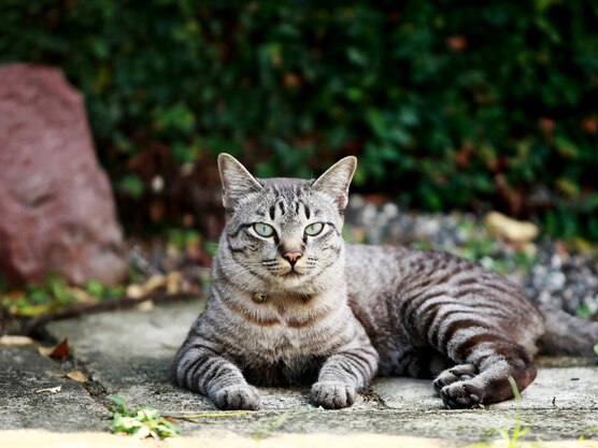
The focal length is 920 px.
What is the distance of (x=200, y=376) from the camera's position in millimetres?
4017

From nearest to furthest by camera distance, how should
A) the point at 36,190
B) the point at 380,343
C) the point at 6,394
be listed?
the point at 6,394 < the point at 380,343 < the point at 36,190

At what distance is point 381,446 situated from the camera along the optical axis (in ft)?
10.3

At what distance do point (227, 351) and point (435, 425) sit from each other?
1.16m

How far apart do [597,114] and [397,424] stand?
505 cm

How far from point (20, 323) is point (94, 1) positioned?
10.0 feet

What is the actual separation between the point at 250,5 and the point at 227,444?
17.1 feet

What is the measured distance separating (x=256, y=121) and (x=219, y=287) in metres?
3.73

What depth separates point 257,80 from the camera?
25.8ft

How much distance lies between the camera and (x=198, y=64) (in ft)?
25.4

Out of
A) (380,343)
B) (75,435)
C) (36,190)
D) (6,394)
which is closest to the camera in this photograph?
(75,435)

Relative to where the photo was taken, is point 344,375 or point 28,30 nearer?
point 344,375

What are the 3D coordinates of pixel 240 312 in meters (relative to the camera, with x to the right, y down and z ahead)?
(-0.27, 0.40, 4.17)

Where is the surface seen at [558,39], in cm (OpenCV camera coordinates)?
(212, -151, 750)

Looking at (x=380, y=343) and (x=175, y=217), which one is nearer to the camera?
(x=380, y=343)

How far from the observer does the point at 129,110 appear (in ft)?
25.2

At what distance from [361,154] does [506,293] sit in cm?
336

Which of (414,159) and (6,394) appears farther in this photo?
(414,159)

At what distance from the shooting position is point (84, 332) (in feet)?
17.7

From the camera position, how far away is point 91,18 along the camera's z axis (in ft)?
25.0

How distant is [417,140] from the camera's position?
7846mm

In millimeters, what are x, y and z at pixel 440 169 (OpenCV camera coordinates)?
(1192, -462, 7745)
